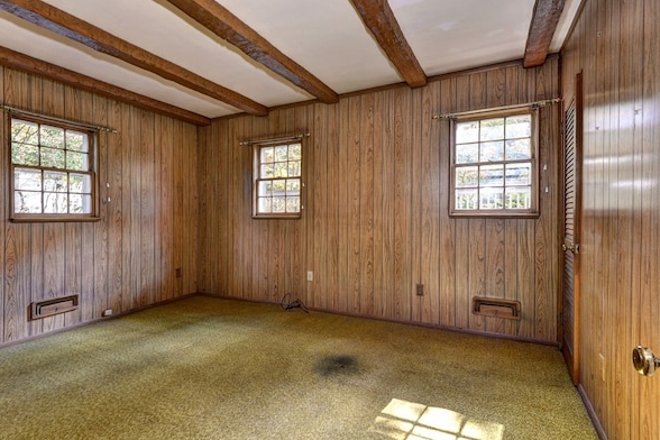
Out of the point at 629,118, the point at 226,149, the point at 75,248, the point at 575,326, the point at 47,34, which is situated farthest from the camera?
the point at 226,149

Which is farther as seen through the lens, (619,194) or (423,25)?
(423,25)

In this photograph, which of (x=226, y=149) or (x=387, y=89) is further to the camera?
(x=226, y=149)

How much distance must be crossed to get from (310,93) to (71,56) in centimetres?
225

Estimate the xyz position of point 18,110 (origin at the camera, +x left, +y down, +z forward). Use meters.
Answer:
(2.89, -1.01, 3.05)

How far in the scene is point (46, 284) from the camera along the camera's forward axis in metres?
3.29

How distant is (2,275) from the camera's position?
298cm

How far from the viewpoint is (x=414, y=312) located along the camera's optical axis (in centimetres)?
355

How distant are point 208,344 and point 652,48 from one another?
340 centimetres

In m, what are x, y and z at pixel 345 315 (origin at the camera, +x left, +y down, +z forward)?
(-0.18, 1.14, 3.88)

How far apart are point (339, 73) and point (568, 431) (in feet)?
10.9

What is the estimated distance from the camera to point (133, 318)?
3.84m

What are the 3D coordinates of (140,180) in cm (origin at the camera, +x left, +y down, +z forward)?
(242, -51, 421)

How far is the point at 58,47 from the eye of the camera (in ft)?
9.33

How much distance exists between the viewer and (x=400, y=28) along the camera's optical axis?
8.38 feet

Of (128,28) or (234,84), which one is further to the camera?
(234,84)

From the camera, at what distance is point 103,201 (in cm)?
379

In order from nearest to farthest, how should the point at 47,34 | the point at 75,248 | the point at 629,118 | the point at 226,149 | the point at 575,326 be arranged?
the point at 629,118 < the point at 575,326 < the point at 47,34 < the point at 75,248 < the point at 226,149

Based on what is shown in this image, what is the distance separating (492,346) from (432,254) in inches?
39.6

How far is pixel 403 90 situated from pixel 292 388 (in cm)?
311

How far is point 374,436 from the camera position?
1.72 meters

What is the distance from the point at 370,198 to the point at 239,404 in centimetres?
248

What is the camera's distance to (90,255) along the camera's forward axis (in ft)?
12.1
